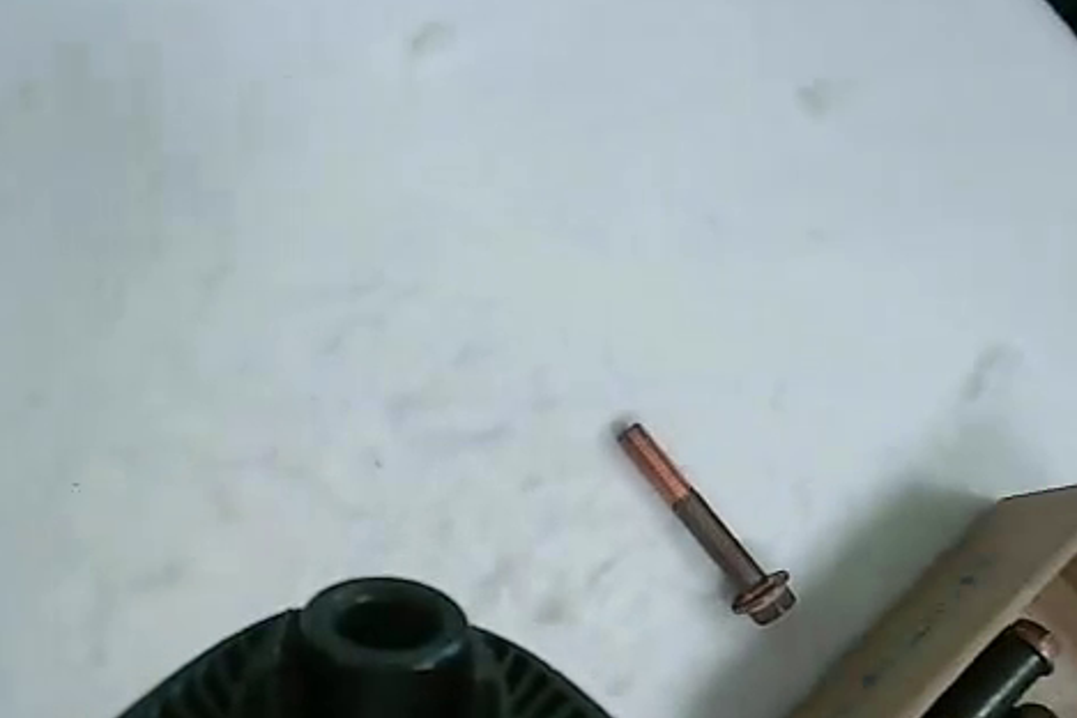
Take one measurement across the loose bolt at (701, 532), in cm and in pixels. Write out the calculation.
Real size ≈ 6.4 cm
Opposite edges: (631, 461), (782, 614)
Size in the image = √((782 − 631)² + (614 − 461)²) = 215 px
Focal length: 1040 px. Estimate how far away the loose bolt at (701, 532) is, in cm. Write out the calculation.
Distance from the camera = focal length × real size ÷ size in the image = 1040 × 6.4 ÷ 215 = 31.0 cm
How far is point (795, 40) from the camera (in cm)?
35.0
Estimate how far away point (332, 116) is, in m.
0.32
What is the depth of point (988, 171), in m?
0.36
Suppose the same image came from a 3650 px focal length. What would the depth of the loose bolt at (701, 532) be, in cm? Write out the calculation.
Distance from the camera = focal length × real size ÷ size in the image = 3650 × 6.4 ÷ 215 = 108.7 cm
